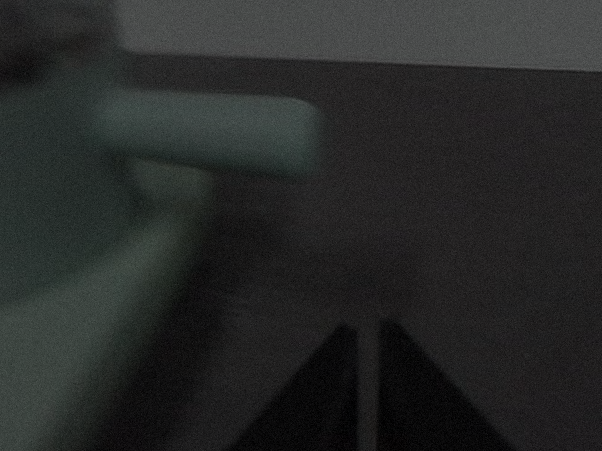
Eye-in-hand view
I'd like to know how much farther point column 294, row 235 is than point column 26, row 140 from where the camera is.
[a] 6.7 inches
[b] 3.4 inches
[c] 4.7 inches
[a]
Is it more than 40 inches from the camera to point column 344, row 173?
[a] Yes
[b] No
[b]
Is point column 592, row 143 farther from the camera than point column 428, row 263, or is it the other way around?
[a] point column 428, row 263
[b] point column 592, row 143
[b]
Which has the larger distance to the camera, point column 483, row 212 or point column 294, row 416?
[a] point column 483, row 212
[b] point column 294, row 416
[a]
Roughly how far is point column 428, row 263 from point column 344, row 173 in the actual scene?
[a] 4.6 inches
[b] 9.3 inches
[a]
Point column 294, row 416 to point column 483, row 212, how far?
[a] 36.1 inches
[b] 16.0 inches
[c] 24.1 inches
[b]
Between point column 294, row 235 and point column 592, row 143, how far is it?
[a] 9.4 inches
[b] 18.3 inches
[a]
